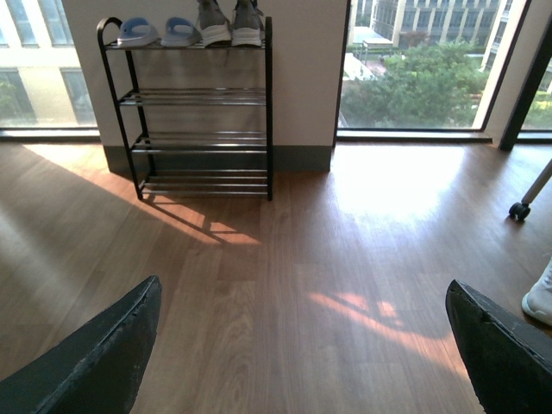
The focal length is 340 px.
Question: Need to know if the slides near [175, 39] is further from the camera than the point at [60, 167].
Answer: no

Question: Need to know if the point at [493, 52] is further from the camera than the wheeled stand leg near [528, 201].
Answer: yes

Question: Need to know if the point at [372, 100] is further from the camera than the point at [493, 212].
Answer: yes

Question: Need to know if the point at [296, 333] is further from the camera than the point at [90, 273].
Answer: no

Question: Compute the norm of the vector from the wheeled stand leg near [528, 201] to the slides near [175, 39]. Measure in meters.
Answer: roughly 1.167 m

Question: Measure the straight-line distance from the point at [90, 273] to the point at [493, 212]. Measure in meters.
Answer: ~1.216 m

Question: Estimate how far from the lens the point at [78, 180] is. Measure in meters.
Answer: It's roughly 1.286 m from the lens.

